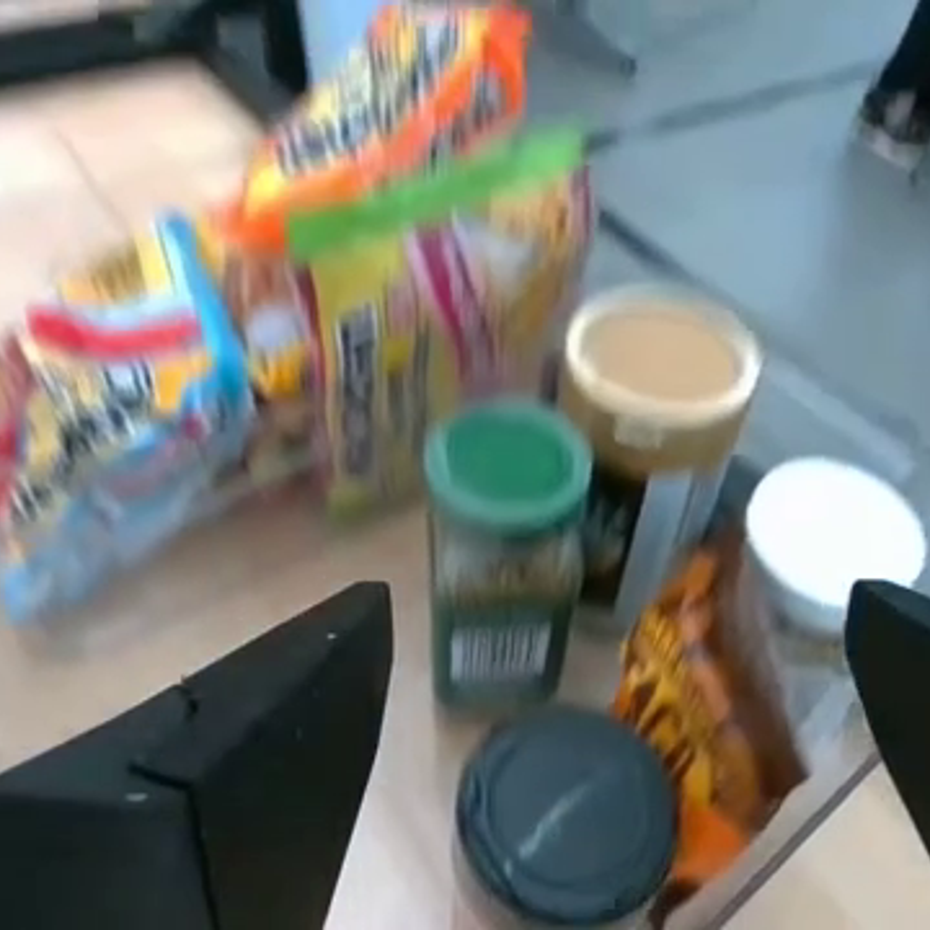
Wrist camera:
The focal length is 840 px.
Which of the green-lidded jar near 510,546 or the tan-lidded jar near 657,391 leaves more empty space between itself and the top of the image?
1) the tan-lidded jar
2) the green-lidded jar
2)
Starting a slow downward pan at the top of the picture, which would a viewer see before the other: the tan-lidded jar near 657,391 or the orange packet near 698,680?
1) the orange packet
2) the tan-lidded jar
2)
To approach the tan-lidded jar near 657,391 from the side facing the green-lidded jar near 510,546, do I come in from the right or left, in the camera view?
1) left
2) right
1)
